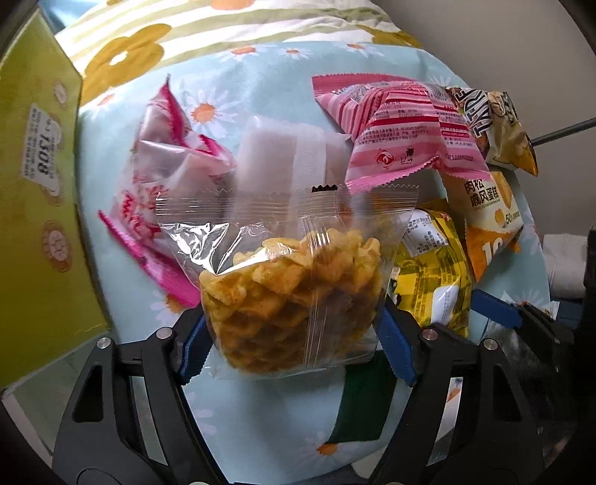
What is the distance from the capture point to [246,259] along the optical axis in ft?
0.248

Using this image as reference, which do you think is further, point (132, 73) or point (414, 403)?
point (132, 73)

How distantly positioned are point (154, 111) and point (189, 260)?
0.100 meters

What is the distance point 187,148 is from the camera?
0.337 feet

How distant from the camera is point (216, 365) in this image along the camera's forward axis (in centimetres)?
11.3

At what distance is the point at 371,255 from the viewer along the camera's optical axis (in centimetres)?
8.6

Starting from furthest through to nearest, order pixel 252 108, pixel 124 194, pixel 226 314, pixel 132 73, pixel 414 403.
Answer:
pixel 132 73 → pixel 252 108 → pixel 124 194 → pixel 226 314 → pixel 414 403

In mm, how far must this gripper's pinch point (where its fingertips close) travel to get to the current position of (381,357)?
93

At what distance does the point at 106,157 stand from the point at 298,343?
0.190 metres

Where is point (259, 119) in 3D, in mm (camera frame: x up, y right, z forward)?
(68, -24, 130)

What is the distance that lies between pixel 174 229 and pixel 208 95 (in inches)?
5.20

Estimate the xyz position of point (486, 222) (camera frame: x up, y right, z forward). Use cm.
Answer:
(0.5, 15.3, 14.0)

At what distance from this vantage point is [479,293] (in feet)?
0.475

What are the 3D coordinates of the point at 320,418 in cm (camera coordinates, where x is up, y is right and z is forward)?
(-15.2, 1.8, 13.7)

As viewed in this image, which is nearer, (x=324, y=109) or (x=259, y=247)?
(x=259, y=247)

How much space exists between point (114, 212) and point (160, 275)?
0.188 feet

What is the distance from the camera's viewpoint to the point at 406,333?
0.239 feet

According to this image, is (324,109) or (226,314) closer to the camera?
(226,314)

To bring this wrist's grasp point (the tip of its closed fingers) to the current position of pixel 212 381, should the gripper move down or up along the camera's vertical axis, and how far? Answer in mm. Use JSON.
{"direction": "down", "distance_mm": 74}

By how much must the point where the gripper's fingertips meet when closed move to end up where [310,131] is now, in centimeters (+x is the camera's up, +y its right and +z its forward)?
(9.5, 0.8, 0.2)

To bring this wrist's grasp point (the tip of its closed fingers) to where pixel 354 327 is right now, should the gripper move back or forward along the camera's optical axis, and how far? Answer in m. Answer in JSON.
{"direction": "back", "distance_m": 0.036}

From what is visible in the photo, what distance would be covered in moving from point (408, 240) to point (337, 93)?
0.120 metres

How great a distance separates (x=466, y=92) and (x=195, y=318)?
0.944 feet

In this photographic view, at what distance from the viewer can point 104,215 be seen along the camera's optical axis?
11.7 centimetres

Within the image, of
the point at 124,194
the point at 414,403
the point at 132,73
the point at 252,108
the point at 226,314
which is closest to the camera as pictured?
the point at 414,403

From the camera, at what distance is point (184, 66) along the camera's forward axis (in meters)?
0.162

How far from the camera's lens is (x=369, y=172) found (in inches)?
5.06
